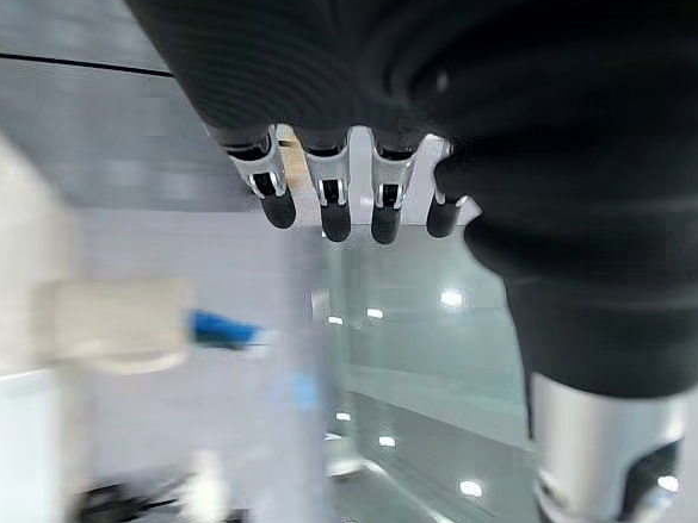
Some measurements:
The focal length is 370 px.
the spot at pixel (100, 74) camera distance (mm): 522
straight-line distance the spot at pixel (643, 487) to the spot at pixel (100, 74) (mm): 659
Euclidean the spot at pixel (17, 175)–the spot at pixel (109, 332) (mm): 158
farther one between the spot at pixel (643, 487) and the spot at pixel (17, 175): spot at pixel (17, 175)
deeper of the spot at pixel (680, 302) and the spot at pixel (109, 332): spot at pixel (109, 332)
